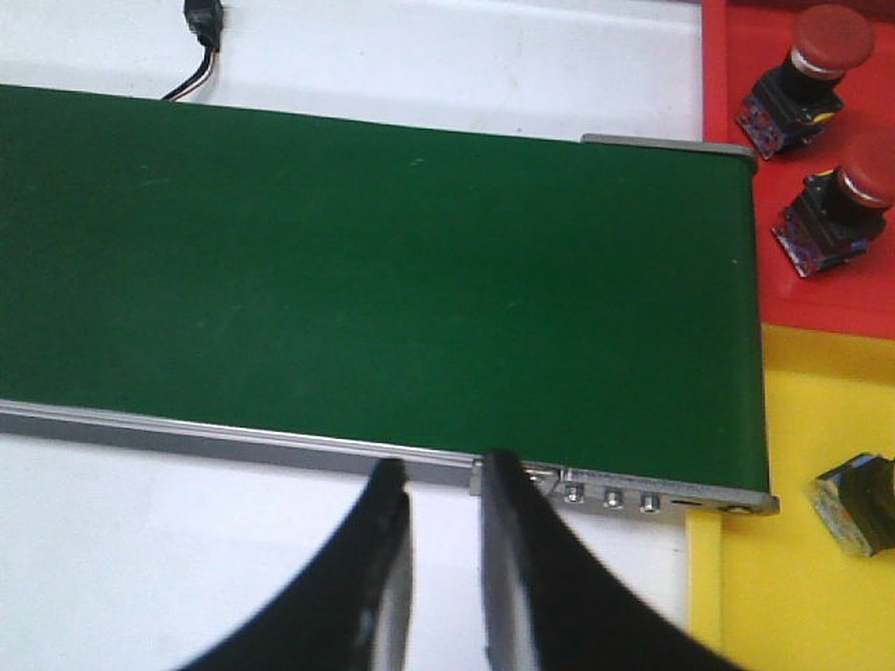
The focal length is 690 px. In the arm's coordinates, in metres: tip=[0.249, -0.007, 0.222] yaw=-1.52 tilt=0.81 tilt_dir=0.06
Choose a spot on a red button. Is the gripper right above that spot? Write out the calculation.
Red button: at (834, 38)
Where the gripper would land: (466, 600)
Offset right in the picture: about 0.182 m
Offset up in the picture: about 0.239 m
Picture right, in the arm's axes = (cos(yaw), sin(yaw)) = (cos(-1.52), sin(-1.52)) = (0.051, -0.999)
Picture up, in the arm's axes = (-sin(yaw), cos(yaw)) = (0.999, 0.051)
Move = offset right * picture right + offset up * picture up = 0.182 * (0.051, -0.999) + 0.239 * (0.999, 0.051) = (0.248, -0.170) m
New position = tip + move = (0.249, -0.007) + (0.248, -0.170) = (0.497, -0.177) m
Length of the move = sqrt(0.248^2 + (-0.170)^2) = 0.301 m
Lined up (within 0.02 m)? 0.301 >= 0.02, so no
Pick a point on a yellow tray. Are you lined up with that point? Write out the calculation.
Yellow tray: at (781, 601)
Where the gripper would land: (466, 600)
Offset right in the picture: about 0.136 m
Offset up in the picture: about -0.003 m
Picture right, in the arm's axes = (cos(yaw), sin(yaw)) = (cos(-1.52), sin(-1.52)) = (0.051, -0.999)
Picture up, in the arm's axes = (-sin(yaw), cos(yaw)) = (0.999, 0.051)
Move = offset right * picture right + offset up * picture up = 0.136 * (0.051, -0.999) + (-0.003) * (0.999, 0.051) = (0.004, -0.136) m
New position = tip + move = (0.249, -0.007) + (0.004, -0.136) = (0.253, -0.143) m
Length of the move = sqrt(0.004^2 + (-0.136)^2) = 0.136 m
Lined up (within 0.02 m)? 0.136 >= 0.02, so no
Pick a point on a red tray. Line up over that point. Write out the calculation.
Red tray: at (849, 299)
Where the gripper would land: (466, 600)
Offset right in the picture: about 0.199 m
Offset up in the picture: about 0.139 m
Picture right, in the arm's axes = (cos(yaw), sin(yaw)) = (cos(-1.52), sin(-1.52)) = (0.051, -0.999)
Picture up, in the arm's axes = (-sin(yaw), cos(yaw)) = (0.999, 0.051)
Move = offset right * picture right + offset up * picture up = 0.199 * (0.051, -0.999) + 0.139 * (0.999, 0.051) = (0.149, -0.192) m
New position = tip + move = (0.249, -0.007) + (0.149, -0.192) = (0.398, -0.199) m
Length of the move = sqrt(0.149^2 + (-0.192)^2) = 0.243 m
Lined up before the move (within 0.02 m)? 0.243 >= 0.02, so no
